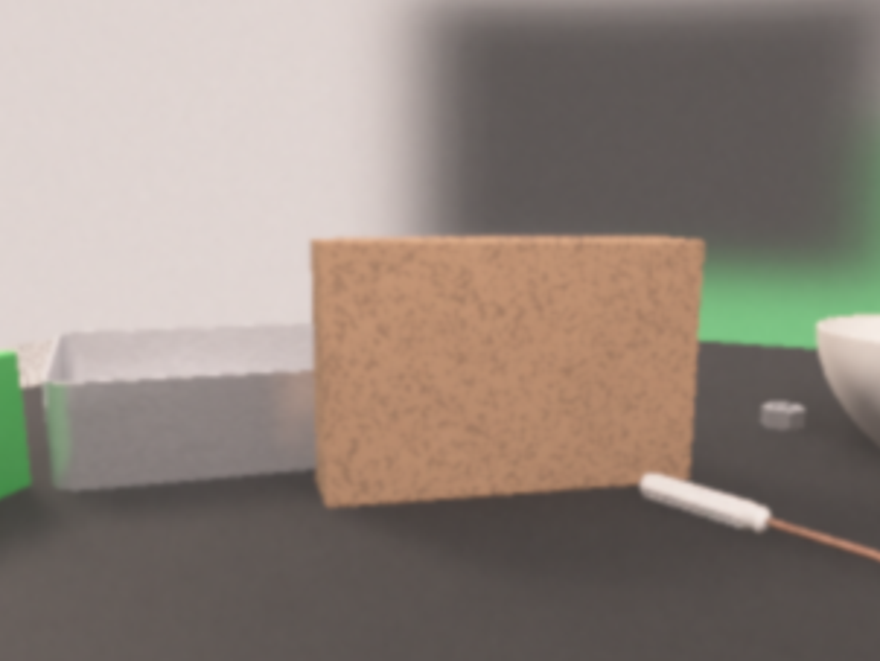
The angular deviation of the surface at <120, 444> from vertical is 0 deg.
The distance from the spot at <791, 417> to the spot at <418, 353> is 12.2 inches.
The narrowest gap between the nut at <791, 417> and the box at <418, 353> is 5.1 inches.
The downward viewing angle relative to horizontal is 8 deg.
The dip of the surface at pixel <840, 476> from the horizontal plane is 0 deg.
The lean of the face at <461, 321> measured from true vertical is 0 deg.
